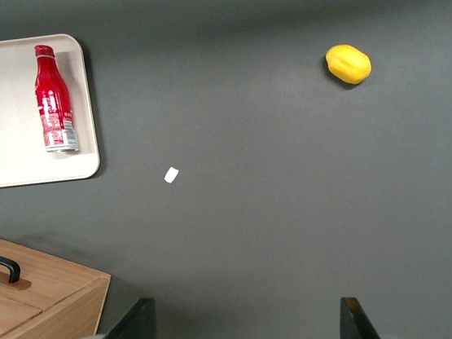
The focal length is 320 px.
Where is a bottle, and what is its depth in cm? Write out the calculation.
Location: (54, 99)
Endpoints: (43, 45), (62, 150)
Apparent size = √((62 − 43)² + (150 − 45)²) = 107 px
True size ≈ 19.1 cm
Depth = focal length × true size / apparent size = 320 × 19.1 / 107 = 57.1 cm
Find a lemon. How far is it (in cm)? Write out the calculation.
Location: (348, 63)
Endpoints: (328, 50), (367, 77)
Apparent size = √((367 − 328)² + (77 − 50)²) = 47 px
True size ≈ 8.3 cm
Depth = focal length × true size / apparent size = 320 × 8.3 / 47 = 56.5 cm
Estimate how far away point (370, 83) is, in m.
0.585
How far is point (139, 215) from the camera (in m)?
0.616
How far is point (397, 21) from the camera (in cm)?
57.5
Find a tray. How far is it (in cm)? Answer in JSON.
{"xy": [24, 159], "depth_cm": 61.1}
